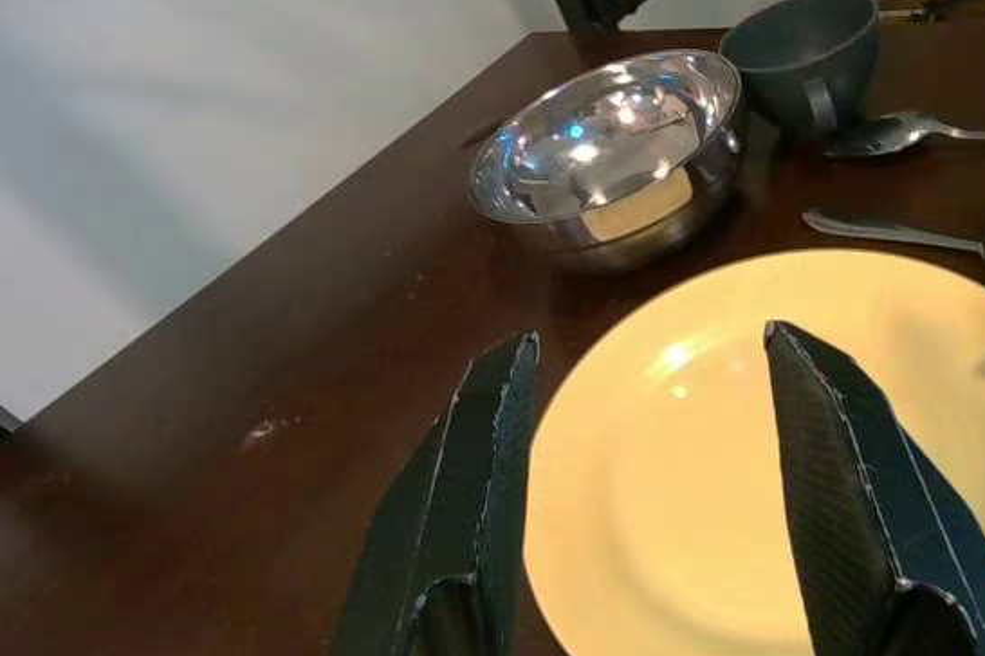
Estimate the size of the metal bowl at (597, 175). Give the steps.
Physical span: about 13.9 cm
Edges: (503, 223), (738, 105)
Span in pixels = sqrt((738 - 503)^2 + (223 - 105)^2) = 263 px
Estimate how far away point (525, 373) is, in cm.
10.1
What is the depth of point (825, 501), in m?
0.081
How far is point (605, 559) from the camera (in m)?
0.269
